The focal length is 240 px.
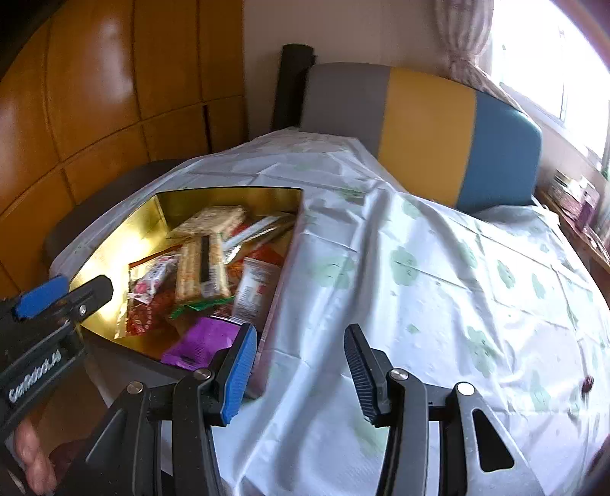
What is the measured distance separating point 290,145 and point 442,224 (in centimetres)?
52.6

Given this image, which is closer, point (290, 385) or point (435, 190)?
point (290, 385)

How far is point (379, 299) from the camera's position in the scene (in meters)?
0.238

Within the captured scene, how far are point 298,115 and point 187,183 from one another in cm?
77.2

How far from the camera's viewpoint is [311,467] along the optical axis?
0.414 feet

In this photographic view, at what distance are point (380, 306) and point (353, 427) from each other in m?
0.126

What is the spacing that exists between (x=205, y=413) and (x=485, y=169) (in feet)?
3.501

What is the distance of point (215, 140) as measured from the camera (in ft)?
3.607

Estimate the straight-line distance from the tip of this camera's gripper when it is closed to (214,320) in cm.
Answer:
7.4

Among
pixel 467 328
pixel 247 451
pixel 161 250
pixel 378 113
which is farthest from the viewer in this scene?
pixel 378 113

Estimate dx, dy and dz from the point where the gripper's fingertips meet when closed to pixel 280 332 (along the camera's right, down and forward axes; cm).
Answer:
(-1.9, 2.5, 8.4)

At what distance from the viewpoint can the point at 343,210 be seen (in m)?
0.357

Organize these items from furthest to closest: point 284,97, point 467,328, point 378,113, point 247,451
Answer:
point 284,97
point 378,113
point 467,328
point 247,451

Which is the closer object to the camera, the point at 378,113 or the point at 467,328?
the point at 467,328

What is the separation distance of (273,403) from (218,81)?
139.3cm

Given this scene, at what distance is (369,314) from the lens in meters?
0.225

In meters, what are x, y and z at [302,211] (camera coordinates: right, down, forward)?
(0.004, -0.069, 0.288)

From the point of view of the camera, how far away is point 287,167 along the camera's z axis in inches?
20.01

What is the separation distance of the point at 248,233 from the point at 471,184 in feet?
3.000

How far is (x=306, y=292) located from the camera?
24.8 centimetres

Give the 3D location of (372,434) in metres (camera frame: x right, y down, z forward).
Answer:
(0.057, 0.131, 0.143)

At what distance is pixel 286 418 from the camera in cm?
15.6

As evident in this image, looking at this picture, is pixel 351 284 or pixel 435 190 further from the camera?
pixel 435 190

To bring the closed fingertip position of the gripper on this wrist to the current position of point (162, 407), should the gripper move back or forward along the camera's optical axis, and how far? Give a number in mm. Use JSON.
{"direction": "back", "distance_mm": 71}

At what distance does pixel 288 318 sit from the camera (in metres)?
0.225

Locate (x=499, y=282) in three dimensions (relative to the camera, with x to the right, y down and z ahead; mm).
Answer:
(308, 23, 264)

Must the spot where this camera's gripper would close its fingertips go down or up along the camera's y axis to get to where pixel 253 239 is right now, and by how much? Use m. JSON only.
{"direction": "up", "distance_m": 0.070}
